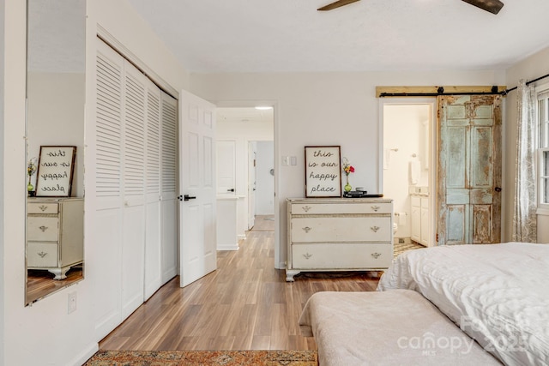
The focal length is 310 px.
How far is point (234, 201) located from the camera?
4.91 meters

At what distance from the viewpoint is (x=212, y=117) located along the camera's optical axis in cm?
385

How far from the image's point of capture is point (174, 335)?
2209mm

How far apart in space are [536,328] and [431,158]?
3.36 m

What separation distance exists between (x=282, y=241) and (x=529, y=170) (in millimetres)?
2904

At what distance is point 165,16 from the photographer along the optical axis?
2648 mm

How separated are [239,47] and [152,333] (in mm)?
2771

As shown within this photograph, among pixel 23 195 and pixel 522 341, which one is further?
pixel 23 195

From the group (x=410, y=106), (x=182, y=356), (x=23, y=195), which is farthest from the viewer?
(x=410, y=106)

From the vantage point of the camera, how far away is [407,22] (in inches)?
107

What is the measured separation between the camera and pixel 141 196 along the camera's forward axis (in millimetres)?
2770

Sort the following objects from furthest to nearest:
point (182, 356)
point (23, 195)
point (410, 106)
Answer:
point (410, 106) > point (182, 356) > point (23, 195)

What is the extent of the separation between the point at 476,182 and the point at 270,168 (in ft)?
22.2

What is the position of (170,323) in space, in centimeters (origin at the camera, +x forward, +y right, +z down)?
(241, -82, 110)

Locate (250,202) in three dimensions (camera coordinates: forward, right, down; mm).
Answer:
(7215, -554, 463)

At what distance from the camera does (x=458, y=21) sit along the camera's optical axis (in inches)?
106

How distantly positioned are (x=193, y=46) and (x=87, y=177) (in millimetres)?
1962

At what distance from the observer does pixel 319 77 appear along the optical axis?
13.0ft

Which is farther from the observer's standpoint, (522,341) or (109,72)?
(109,72)

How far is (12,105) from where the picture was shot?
4.58ft

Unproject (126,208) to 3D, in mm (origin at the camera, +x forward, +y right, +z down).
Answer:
(2500, -1203, 209)

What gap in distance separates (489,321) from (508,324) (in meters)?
0.07

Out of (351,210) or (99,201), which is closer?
(99,201)
